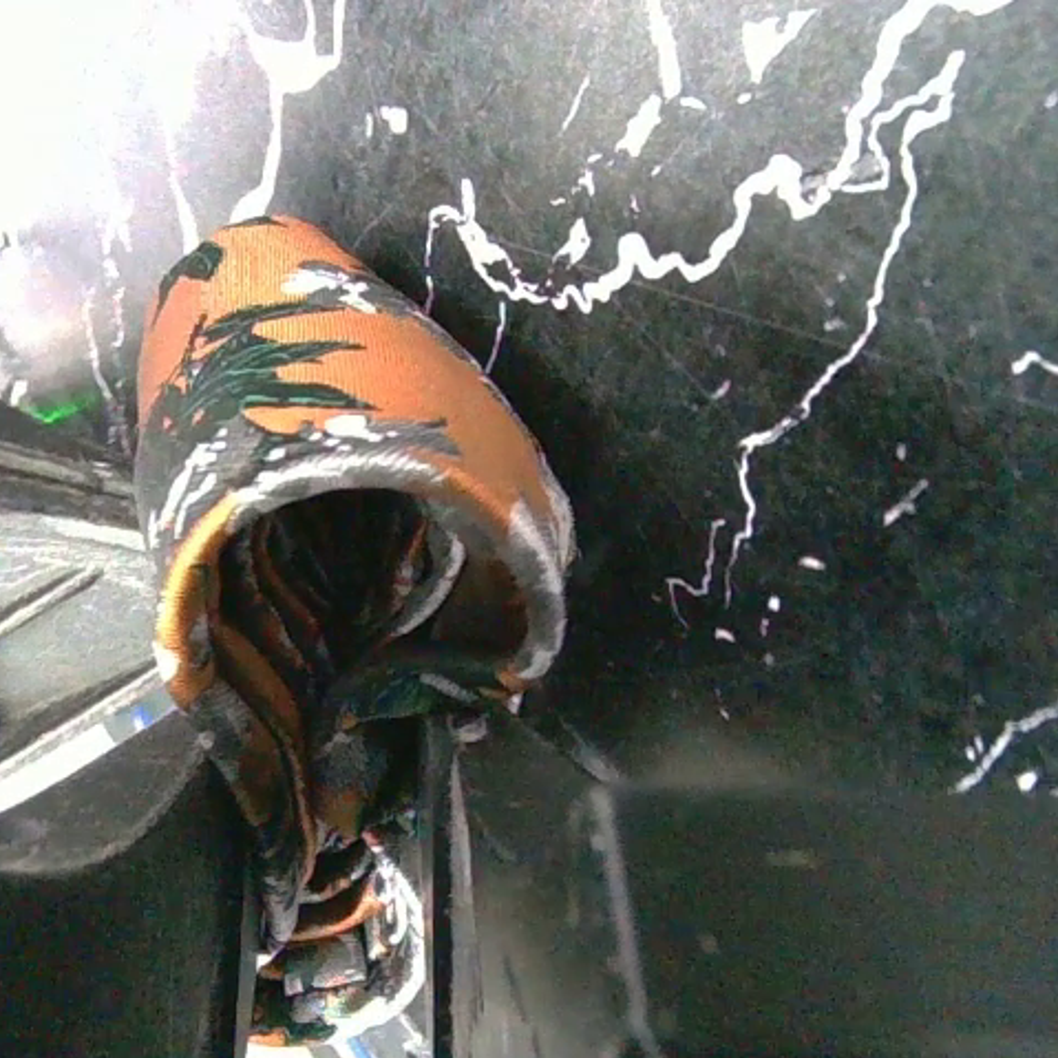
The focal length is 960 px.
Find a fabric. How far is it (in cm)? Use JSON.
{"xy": [431, 573], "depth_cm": 11.3}
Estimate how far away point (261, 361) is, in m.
0.103
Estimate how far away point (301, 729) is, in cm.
11.0
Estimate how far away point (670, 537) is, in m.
0.114
